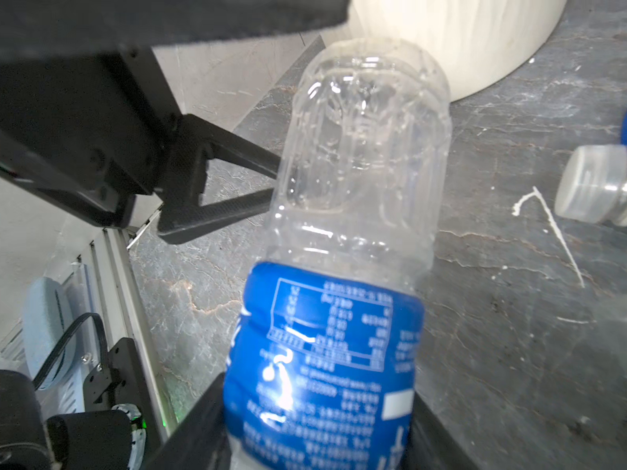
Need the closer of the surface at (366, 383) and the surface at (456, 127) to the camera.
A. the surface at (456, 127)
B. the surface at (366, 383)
B
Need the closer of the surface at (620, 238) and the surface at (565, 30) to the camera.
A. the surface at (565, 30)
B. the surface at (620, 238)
B
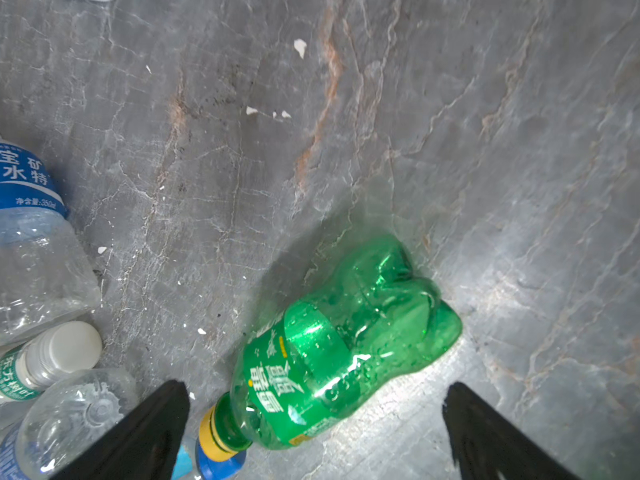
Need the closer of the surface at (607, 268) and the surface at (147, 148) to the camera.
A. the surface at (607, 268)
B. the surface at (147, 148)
A
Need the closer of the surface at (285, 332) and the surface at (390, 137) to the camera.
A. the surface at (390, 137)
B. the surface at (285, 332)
B
